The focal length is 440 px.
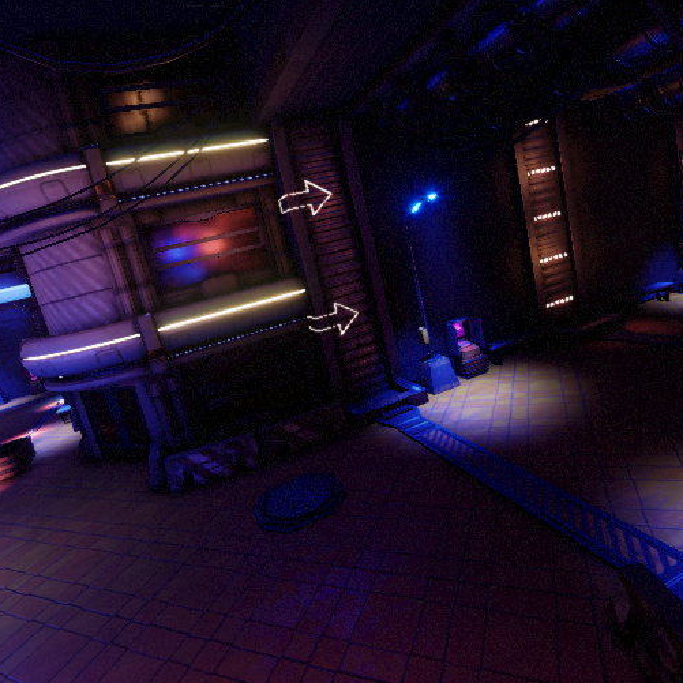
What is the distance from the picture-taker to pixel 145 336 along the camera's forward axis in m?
12.2

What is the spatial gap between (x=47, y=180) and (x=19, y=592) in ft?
31.7

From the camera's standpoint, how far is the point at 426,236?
1522cm

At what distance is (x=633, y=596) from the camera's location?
525cm

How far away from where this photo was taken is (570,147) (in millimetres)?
17066

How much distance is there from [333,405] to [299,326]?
2965mm

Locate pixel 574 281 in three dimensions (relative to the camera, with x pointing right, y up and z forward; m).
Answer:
(9.27, 2.45, 17.61)

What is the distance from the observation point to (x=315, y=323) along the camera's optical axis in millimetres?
13921

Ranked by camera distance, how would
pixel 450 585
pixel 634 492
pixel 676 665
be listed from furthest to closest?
pixel 634 492 → pixel 450 585 → pixel 676 665

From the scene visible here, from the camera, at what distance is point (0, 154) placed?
39.7 ft

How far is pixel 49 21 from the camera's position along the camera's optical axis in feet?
35.4

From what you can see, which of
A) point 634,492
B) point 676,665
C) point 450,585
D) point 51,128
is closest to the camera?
point 676,665

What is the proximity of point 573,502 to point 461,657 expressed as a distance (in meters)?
3.57

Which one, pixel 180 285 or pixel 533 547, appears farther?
pixel 180 285

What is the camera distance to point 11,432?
2213 cm

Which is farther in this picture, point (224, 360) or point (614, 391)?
point (224, 360)

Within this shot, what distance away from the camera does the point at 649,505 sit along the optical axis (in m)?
7.58

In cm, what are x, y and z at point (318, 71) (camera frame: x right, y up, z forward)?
(-55, 625, 979)

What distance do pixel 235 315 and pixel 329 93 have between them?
22.2 ft

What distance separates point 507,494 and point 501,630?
9.54 ft

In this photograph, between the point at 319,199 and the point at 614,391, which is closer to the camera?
the point at 614,391

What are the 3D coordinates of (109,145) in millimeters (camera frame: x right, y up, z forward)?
(-6607, 5609, 11989)

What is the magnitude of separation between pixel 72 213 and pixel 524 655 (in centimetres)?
1351
